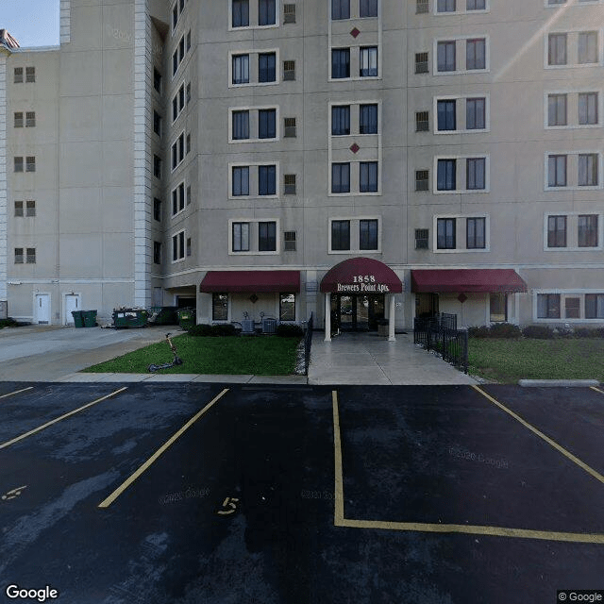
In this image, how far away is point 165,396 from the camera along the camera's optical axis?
8805mm

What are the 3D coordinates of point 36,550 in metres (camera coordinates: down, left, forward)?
(2.62, 2.80, 3.49)

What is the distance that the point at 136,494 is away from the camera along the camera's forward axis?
4.50 meters

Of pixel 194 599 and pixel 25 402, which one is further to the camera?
pixel 25 402

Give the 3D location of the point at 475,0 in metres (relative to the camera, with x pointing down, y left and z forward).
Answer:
(-19.52, -11.21, 21.44)

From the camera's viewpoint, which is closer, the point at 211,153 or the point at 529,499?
the point at 529,499

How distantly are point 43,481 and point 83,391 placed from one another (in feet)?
17.0

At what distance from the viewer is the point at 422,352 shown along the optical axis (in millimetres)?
15047

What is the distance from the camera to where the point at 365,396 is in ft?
28.8

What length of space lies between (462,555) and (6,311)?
36.6 metres

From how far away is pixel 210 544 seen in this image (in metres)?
3.59

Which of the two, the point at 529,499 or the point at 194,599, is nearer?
the point at 194,599

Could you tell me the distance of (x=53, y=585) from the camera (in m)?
3.09

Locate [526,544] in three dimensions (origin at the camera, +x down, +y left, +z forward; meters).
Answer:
(2.63, -2.43, 3.59)

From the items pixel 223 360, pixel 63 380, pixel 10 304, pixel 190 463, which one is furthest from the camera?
pixel 10 304

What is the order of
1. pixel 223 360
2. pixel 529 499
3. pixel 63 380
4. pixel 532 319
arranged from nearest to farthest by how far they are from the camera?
pixel 529 499 < pixel 63 380 < pixel 223 360 < pixel 532 319

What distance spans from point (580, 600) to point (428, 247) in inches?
801

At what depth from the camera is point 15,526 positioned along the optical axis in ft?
12.7

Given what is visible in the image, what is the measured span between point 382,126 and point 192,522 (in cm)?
2358

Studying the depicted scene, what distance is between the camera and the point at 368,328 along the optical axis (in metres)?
23.1

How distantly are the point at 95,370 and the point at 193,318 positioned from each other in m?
13.3

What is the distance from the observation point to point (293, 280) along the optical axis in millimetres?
21266

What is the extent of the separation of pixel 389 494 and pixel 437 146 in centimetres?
2243
